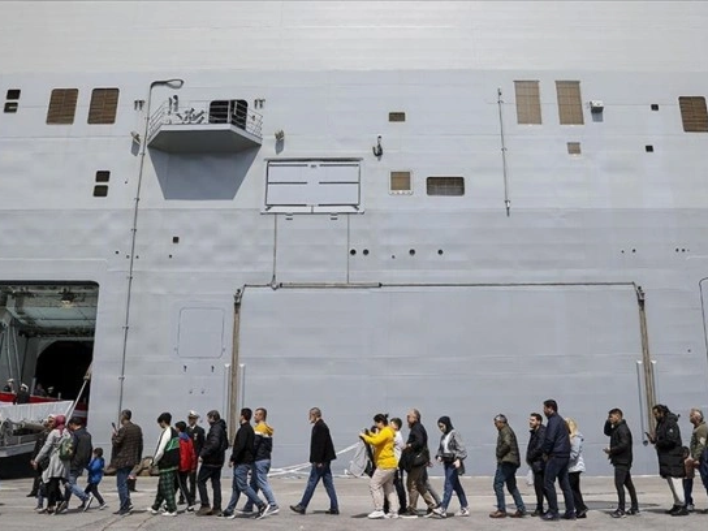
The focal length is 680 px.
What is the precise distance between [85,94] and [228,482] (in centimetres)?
881

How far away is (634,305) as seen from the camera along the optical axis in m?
13.0

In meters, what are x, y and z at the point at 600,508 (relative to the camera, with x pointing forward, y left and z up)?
(8.83, -3.25, -3.20)

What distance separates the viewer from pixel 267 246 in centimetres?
1381

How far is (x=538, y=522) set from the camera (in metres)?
7.77

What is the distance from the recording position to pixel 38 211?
14340mm

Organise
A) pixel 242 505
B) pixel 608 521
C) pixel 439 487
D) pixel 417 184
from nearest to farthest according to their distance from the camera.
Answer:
pixel 608 521, pixel 242 505, pixel 439 487, pixel 417 184

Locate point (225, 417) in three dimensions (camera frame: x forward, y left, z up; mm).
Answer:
(12863, 2374, -2819)

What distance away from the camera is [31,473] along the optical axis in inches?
562

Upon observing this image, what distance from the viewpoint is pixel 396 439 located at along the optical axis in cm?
828

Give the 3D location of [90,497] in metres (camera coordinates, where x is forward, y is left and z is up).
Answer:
(9.23, 3.47, -3.07)

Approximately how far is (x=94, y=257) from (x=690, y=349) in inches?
466

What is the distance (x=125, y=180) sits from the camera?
1438cm

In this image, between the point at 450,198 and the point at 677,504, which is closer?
the point at 677,504

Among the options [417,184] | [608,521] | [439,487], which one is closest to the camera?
[608,521]

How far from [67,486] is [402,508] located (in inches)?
168

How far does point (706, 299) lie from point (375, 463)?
27.3 feet

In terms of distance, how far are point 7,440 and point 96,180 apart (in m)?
5.33

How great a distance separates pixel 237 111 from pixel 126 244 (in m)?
3.56

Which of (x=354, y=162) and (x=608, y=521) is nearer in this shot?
(x=608, y=521)

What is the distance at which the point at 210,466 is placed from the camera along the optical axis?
839 cm

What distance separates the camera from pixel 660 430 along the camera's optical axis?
26.4 feet
